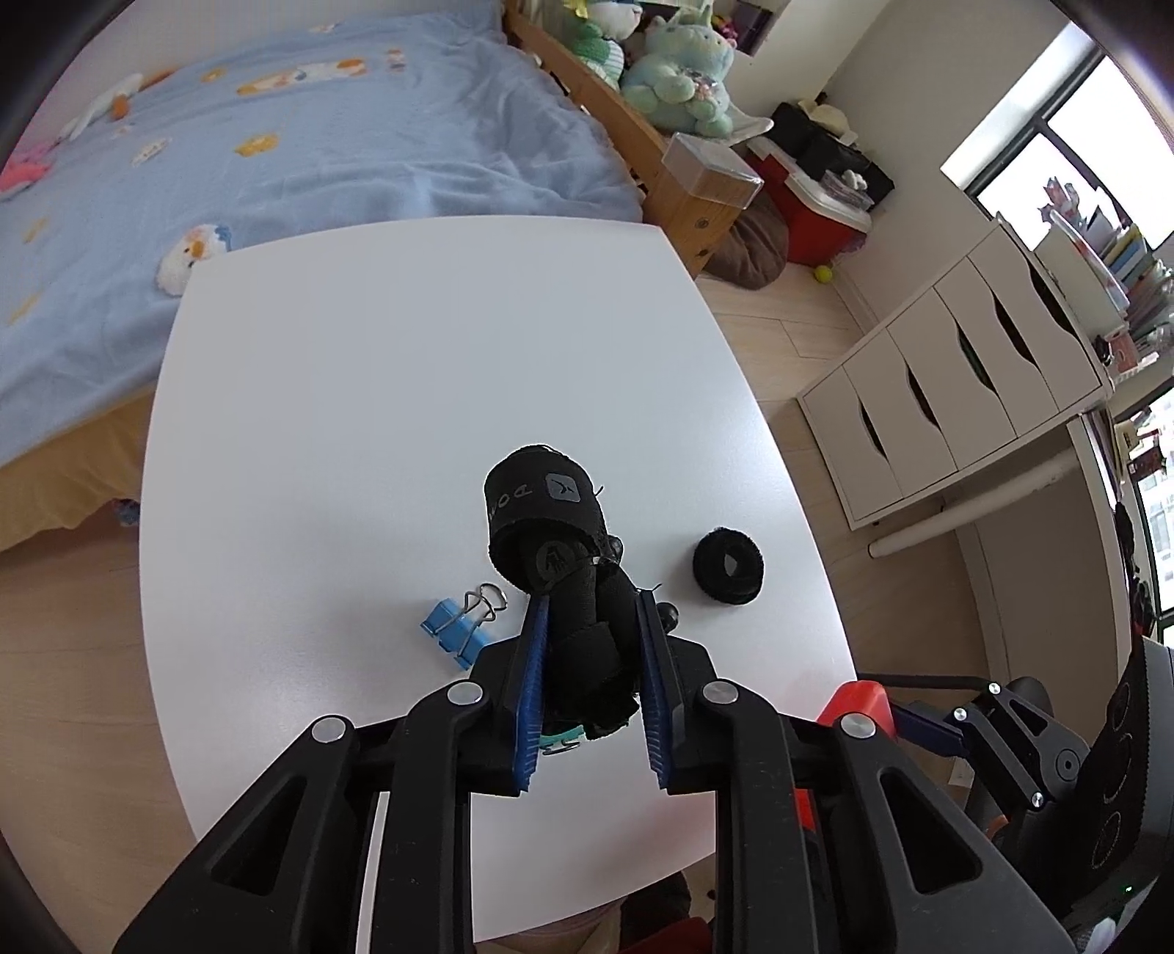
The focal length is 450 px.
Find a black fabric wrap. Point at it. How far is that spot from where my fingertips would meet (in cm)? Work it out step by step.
Where the fingertips would meet: pixel (592, 615), depth ≈ 13.1 cm
Black fabric wrap: pixel (735, 588), depth ≈ 19.4 cm
Ahead = object depth - fingertip depth = 19.4 - 13.1 = 6.3 cm
Right of the fingertips ≈ 6.5 cm
Down from the fingertips ≈ 0.6 cm
Total distance = √(ahead² + right² + down²) = √(6.3² + 6.5² + 0.6²) = 9.1 cm
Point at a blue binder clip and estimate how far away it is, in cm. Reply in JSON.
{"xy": [454, 627], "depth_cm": 15.6}
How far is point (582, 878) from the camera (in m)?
0.14
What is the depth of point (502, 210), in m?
0.30
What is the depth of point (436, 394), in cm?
19.7
